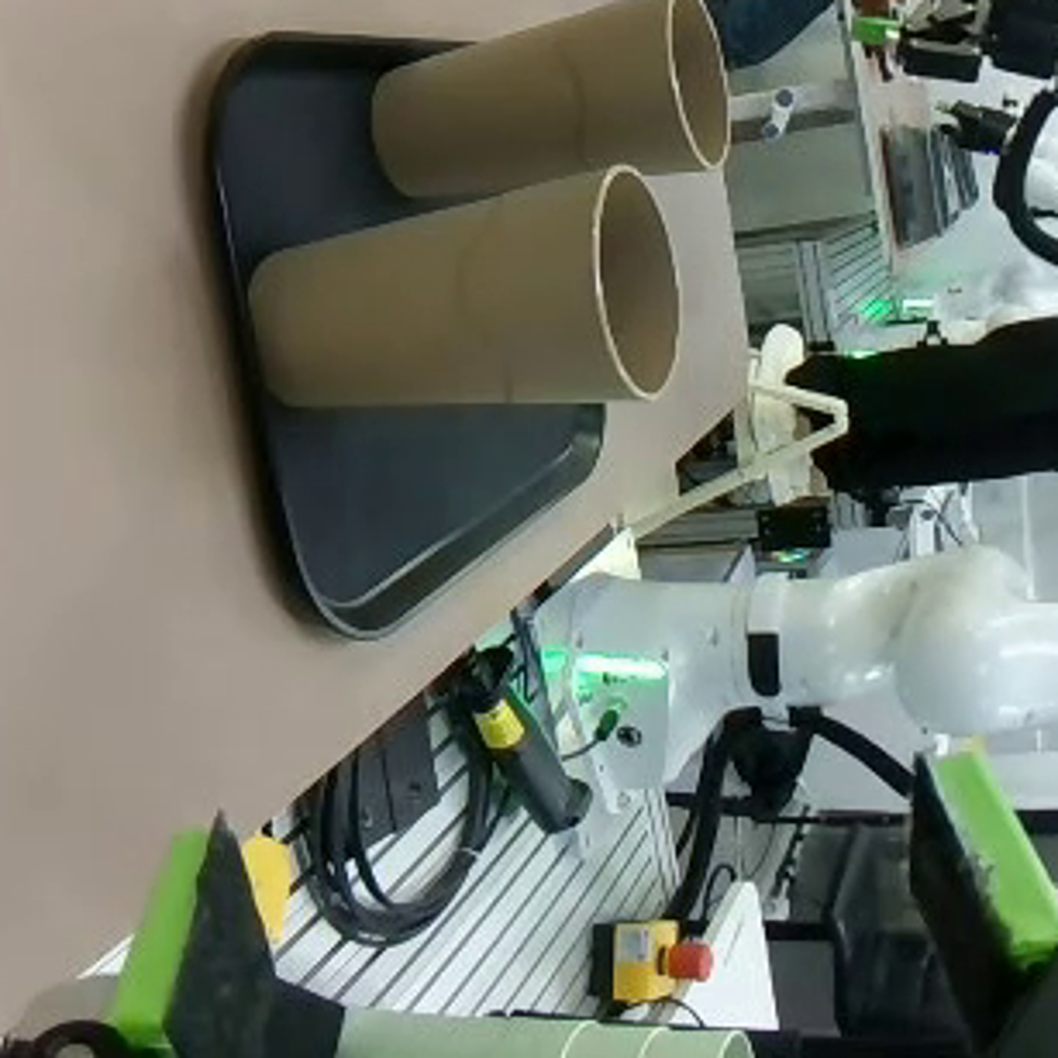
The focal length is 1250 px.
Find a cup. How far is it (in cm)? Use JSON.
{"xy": [601, 87], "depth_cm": 51.9}
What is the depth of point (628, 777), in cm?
100.5
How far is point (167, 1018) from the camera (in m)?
0.090
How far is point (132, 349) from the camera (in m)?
0.412
